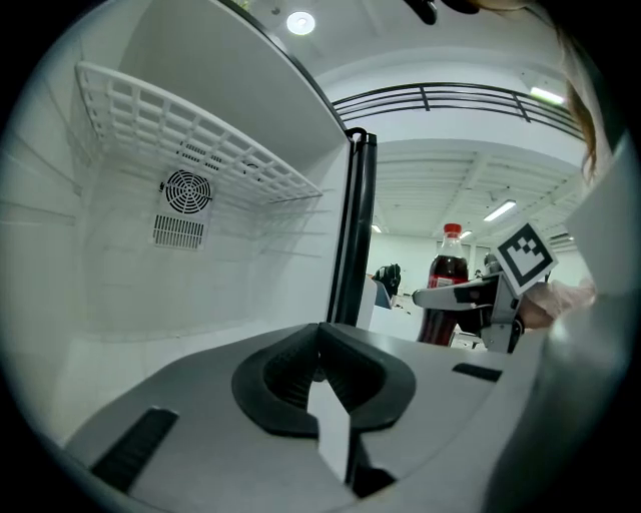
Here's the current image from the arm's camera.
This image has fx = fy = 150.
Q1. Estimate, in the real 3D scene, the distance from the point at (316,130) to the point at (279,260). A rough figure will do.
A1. 255 millimeters

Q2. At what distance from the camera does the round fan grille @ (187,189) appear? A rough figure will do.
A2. 200 millimeters

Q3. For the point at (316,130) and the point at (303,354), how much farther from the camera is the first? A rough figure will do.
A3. 139 millimeters

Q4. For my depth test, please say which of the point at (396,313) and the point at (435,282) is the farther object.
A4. the point at (396,313)

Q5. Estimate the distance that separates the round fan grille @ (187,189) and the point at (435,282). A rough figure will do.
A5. 427 millimeters

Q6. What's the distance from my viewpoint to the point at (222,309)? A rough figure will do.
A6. 286 millimeters

